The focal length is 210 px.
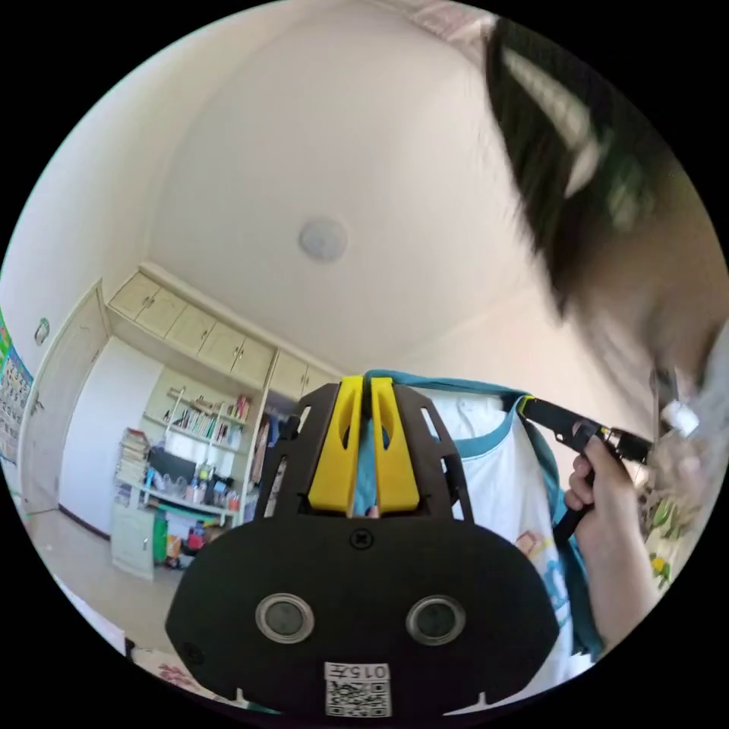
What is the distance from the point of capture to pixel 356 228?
1.502 meters

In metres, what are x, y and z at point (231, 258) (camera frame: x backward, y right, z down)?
(-1.618, -1.295, -1.077)

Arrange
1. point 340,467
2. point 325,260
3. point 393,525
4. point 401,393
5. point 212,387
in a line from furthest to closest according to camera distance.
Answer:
point 212,387 > point 325,260 > point 401,393 > point 340,467 > point 393,525

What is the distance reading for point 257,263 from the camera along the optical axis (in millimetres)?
1707

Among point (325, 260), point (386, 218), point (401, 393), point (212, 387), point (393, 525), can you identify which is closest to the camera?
point (393, 525)

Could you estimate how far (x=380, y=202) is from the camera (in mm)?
1313

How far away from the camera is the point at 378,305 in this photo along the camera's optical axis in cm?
220.1

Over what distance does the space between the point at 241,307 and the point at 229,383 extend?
87.0 centimetres

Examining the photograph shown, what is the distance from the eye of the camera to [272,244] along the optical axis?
157.4cm

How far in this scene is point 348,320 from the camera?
92.94 inches

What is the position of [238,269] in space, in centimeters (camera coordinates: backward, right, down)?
(-173.2, -127.0, -100.0)

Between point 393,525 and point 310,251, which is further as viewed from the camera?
point 310,251

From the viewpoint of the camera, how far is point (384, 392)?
106mm

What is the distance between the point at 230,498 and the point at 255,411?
3.208ft

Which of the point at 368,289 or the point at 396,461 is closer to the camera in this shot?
the point at 396,461

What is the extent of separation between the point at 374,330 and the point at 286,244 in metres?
1.362

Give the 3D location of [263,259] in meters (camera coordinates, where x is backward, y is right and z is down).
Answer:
(-1.680, -0.964, -1.041)

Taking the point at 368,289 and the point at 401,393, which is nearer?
the point at 401,393

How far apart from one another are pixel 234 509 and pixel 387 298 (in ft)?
8.559

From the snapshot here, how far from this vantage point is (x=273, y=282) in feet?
6.203

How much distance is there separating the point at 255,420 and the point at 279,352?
912 millimetres

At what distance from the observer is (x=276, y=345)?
2550mm

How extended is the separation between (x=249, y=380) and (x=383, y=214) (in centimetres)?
212.5
